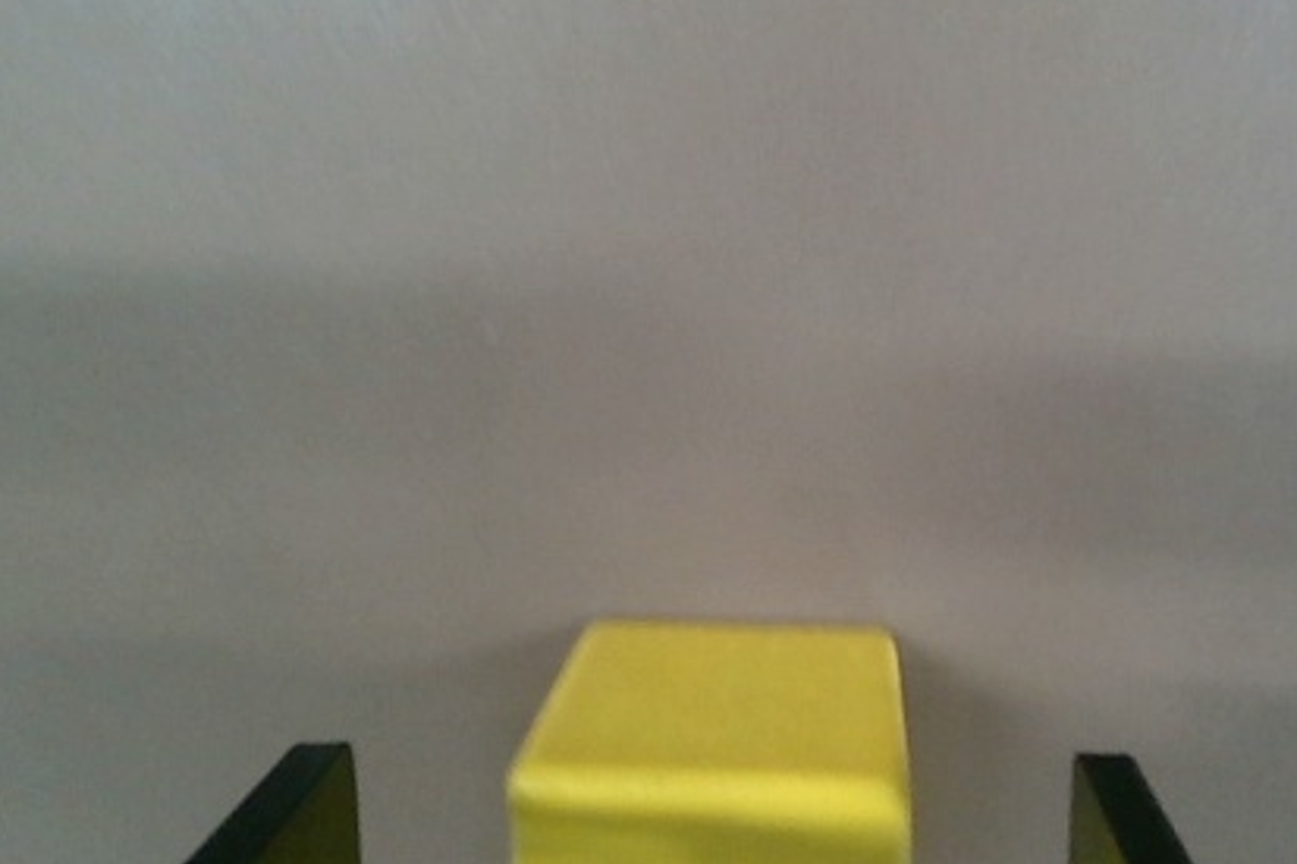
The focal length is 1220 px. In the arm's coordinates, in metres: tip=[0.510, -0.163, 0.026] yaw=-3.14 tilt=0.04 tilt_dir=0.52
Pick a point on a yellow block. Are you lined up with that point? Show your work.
Yellow block: pixel (711, 777)
Where the gripper would land: (725, 783)
Gap right in the image: about -0.001 m
Gap up in the image: about 0.007 m
Image right, in the arm's axes = (cos(yaw), sin(yaw)) = (cos(-3.14), sin(-3.14)) = (-1.000, -0.002)
Image up, in the arm's axes = (-sin(yaw), cos(yaw)) = (0.002, -1.000)
Move = gap right * image right + gap up * image up = -0.001 * (-1.000, -0.002) + 0.007 * (0.002, -1.000) = (0.001, -0.007) m
Goal = tip + move = (0.510, -0.163) + (0.001, -0.007) = (0.511, -0.170) m
Distance to move = sqrt(0.001^2 + (-0.007)^2) = 0.007 m
Lined up (within 0.02 m)? 0.007 < 0.02, so yes
